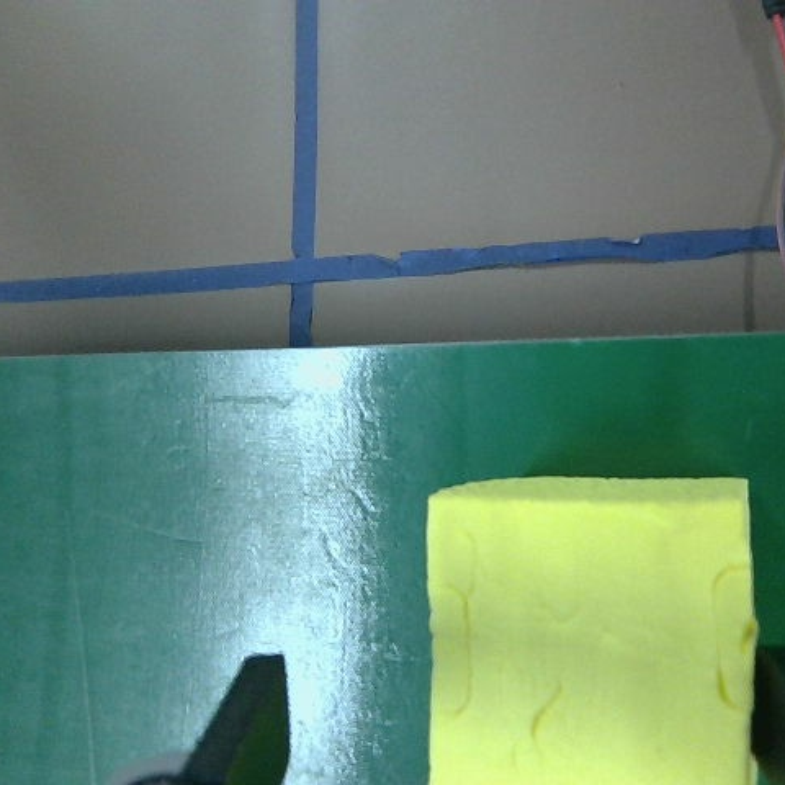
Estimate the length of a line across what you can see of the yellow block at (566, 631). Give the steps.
Actual span ≈ 6.2 cm
Edge pixels: (432, 631), (754, 631)
Apparent span = 754 - 432 = 322 px
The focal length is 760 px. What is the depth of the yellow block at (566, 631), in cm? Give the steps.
Distance = focal length · actual span / apparent span = 760 · 6.2 / 322 = 14.6 cm
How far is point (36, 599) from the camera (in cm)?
23.8
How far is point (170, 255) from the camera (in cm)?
31.9
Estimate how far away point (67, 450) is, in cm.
23.8
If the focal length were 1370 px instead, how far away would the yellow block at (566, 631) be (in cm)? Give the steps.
Distance = focal length · actual span / apparent span = 1370 · 6.2 / 322 = 26.4 cm
